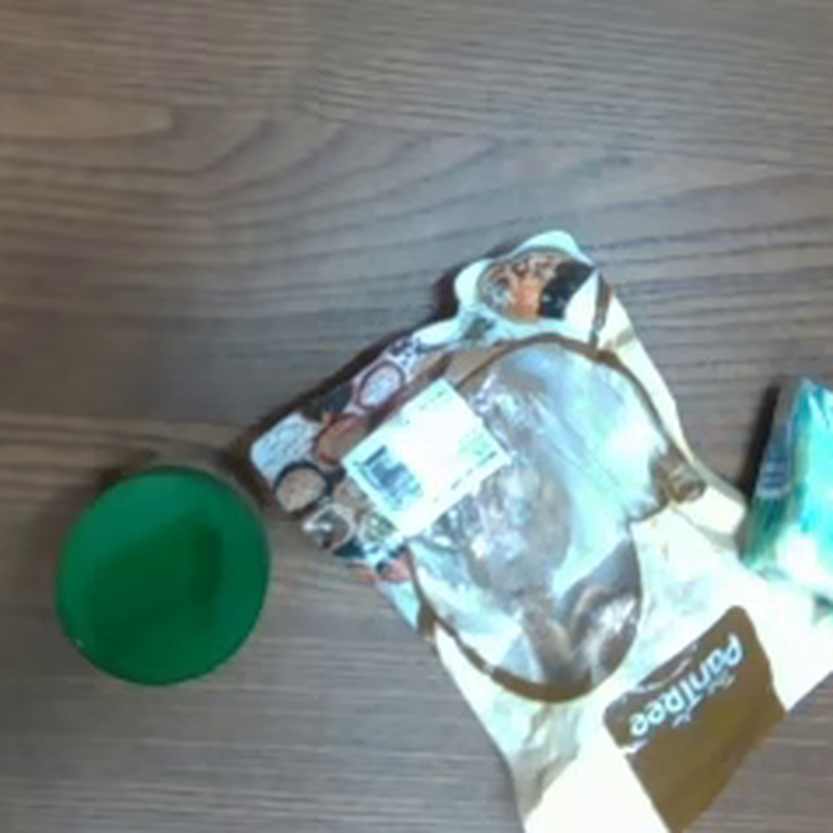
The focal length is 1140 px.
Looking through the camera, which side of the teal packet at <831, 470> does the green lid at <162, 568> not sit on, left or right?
right
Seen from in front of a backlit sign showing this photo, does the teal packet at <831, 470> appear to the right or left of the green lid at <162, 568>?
right
